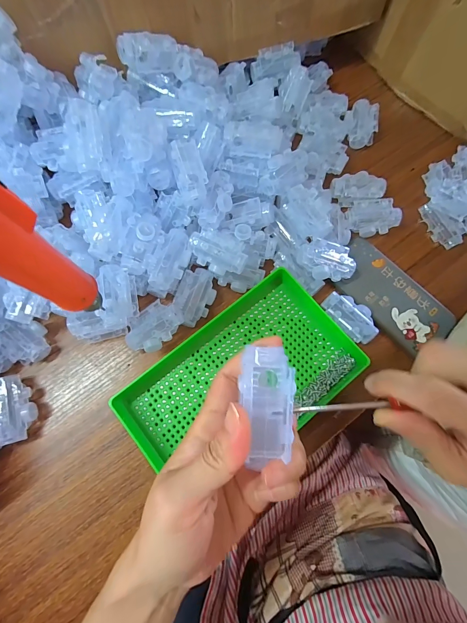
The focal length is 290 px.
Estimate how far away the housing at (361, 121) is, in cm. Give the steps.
Edge pixels: (361, 99), (361, 148)
Real size ≈ 7.5 cm
Apparent size = 148 - 99 = 49 px
Distance = focal length · real size / apparent size = 290 · 7.5 / 49 = 44.4 cm
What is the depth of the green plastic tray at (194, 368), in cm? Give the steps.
Edge pixels: (145, 458), (329, 316)
Real size ≈ 25.8 cm
Apparent size = √((329 - 145)² + (458 - 316)²) = 232 px
Distance = focal length · real size / apparent size = 290 · 25.8 / 232 = 32.2 cm
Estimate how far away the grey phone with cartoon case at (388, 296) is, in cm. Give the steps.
Edge pixels: (349, 248), (449, 334)
Real size ≈ 17.0 cm
Apparent size = √((449 - 349)² + (334 - 248)²) = 132 px
Distance = focal length · real size / apparent size = 290 · 17.0 / 132 = 37.3 cm
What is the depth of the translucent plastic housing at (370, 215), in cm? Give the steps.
Edge pixels: (345, 215), (402, 215)
Real size ≈ 7.8 cm
Apparent size = 402 - 345 = 57 px
Distance = focal length · real size / apparent size = 290 · 7.8 / 57 = 39.7 cm
